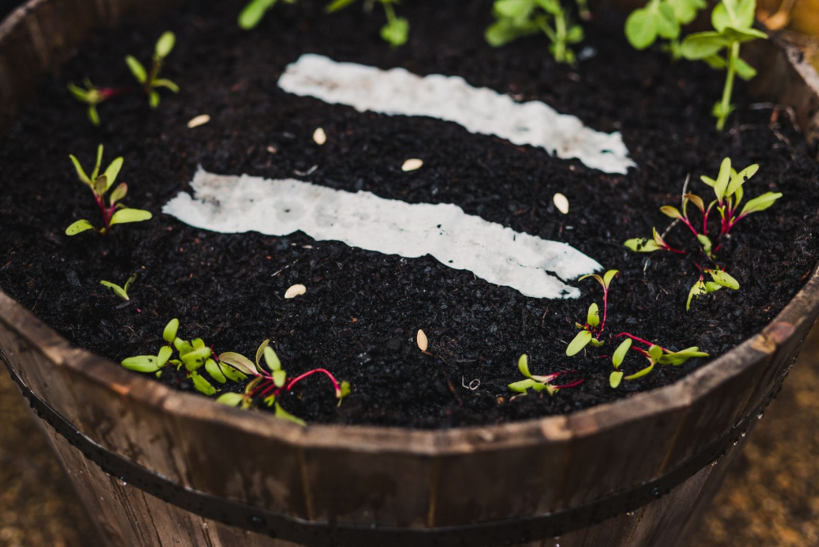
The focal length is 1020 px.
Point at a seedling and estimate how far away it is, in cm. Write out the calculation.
Location: (700, 230)
Endpoints: (687, 309), (756, 165)
Apparent span = √((756 − 687)² + (309 − 165)²) = 160 px
True span ≈ 7.4 cm
Depth = focal length × true span / apparent span = 1020 × 7.4 / 160 = 47.2 cm
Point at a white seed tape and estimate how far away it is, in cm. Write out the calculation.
Location: (385, 230)
Endpoints: (178, 194), (598, 269)
Apparent span = √((598 − 178)² + (269 − 194)²) = 427 px
True span ≈ 20.3 cm
Depth = focal length × true span / apparent span = 1020 × 20.3 / 427 = 48.5 cm
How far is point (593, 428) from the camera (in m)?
0.361
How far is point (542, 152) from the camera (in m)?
0.525
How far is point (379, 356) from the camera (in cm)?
43.5
